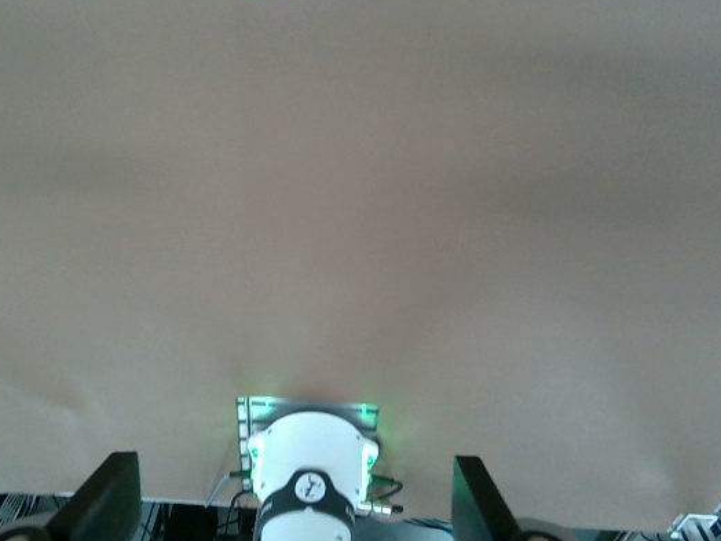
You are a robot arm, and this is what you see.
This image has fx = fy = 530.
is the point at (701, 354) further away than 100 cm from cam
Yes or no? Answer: No.
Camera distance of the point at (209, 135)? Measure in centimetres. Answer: 50.8 cm.
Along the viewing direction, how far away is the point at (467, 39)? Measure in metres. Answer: 0.465 m.
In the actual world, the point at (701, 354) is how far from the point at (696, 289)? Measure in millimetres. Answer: 109 mm.
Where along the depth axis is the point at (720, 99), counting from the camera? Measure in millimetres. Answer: 497 mm.
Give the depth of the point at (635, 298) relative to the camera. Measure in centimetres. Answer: 62.4 cm.
